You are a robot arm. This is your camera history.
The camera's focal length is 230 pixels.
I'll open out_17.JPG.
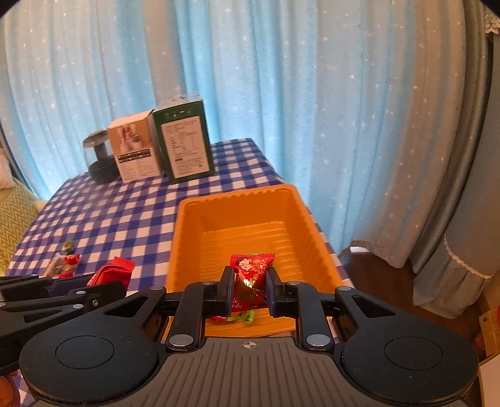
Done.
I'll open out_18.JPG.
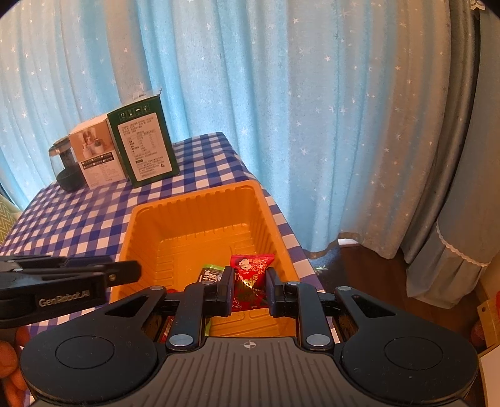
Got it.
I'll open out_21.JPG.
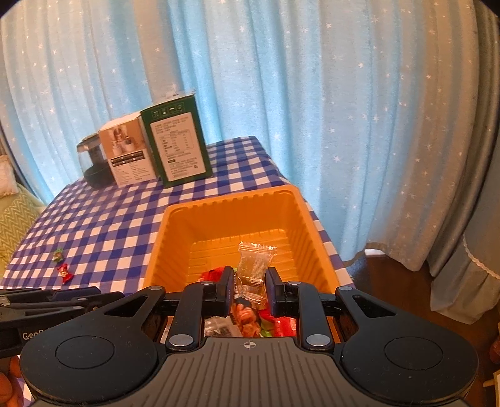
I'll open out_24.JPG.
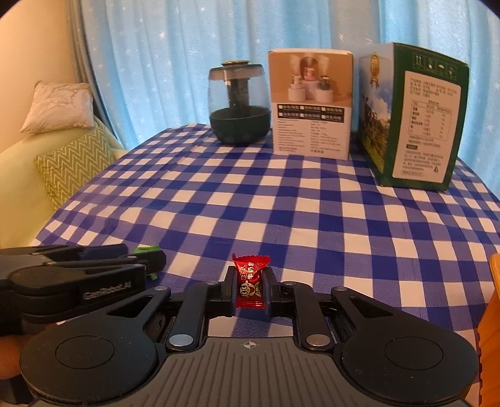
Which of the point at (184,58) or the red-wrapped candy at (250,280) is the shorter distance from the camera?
red-wrapped candy at (250,280)

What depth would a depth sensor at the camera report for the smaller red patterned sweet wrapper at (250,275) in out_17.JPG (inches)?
5.1

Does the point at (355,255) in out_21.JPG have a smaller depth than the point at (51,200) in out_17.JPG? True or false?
false

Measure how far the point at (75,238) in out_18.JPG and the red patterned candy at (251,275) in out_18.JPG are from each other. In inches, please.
19.0

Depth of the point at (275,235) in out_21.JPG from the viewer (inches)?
14.9

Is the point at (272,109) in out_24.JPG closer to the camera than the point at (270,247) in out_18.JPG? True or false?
false

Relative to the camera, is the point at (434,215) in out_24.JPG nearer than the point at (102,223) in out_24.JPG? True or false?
true

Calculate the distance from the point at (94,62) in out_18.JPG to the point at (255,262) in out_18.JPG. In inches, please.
38.7

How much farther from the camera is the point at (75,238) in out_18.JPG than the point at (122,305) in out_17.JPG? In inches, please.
13.6

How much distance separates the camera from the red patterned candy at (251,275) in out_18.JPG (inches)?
5.3

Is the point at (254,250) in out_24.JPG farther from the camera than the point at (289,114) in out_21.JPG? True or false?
false

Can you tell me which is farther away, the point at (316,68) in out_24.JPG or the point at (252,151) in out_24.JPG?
point at (252,151) in out_24.JPG

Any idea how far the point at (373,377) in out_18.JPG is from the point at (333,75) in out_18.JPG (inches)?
32.6

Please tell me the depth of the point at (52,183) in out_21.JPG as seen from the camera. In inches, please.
42.5

